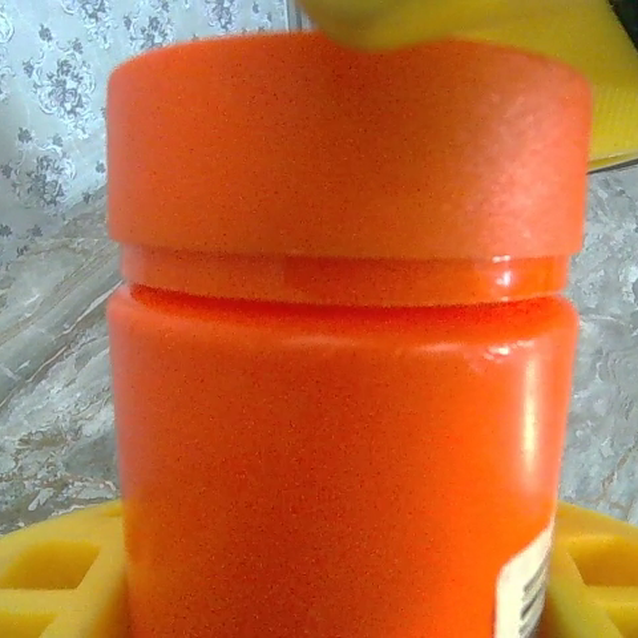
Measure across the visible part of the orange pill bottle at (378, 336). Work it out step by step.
Real size ≈ 4.9 cm
Opposite edges: (110, 336), (576, 336)
Size in pixels = 576 - 110 = 466 px
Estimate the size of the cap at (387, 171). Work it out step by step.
Real size ≈ 5.1 cm
Opposite edges: (108, 159), (584, 180)
Size in pixels = sqrt((584 - 108)^2 + (180 - 159)^2) = 476 px
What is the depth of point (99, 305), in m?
0.43
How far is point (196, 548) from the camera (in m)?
0.05
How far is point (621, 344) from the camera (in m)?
0.38
